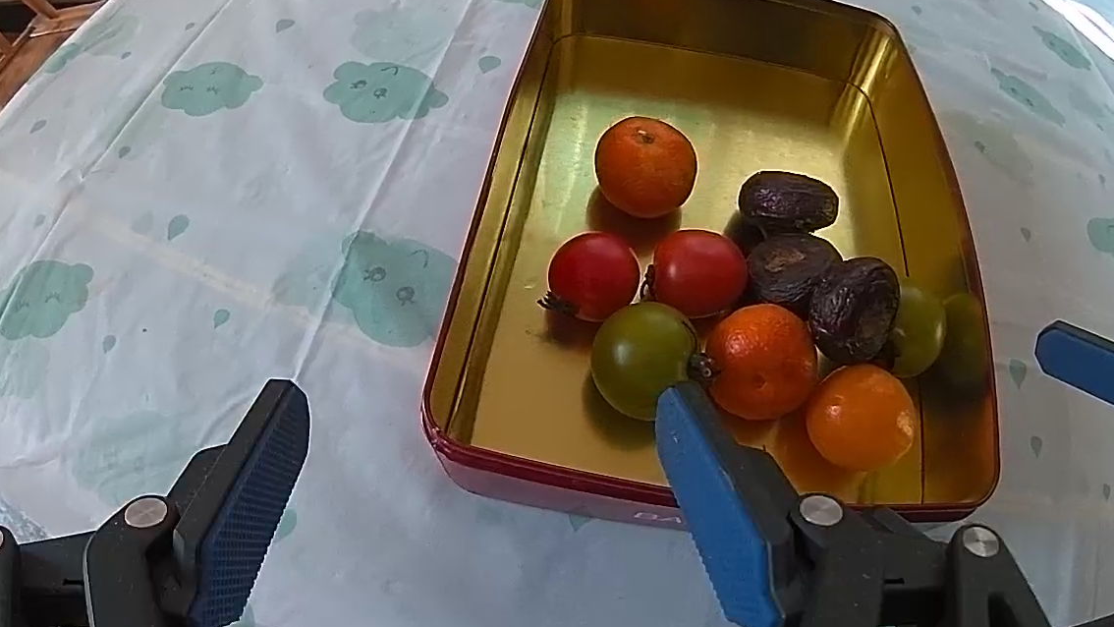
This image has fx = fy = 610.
Operator: A guess about which side of the dark fruit located at (854, 307) the orange fruit located at (645, 164) is on turned out correct. Which side was guessed, left or right?
Robot: left
Operator: If the picture were rotated 90 degrees to the right, would the orange fruit located at (645, 164) sit above or below the dark fruit located at (854, 307)?
Robot: above
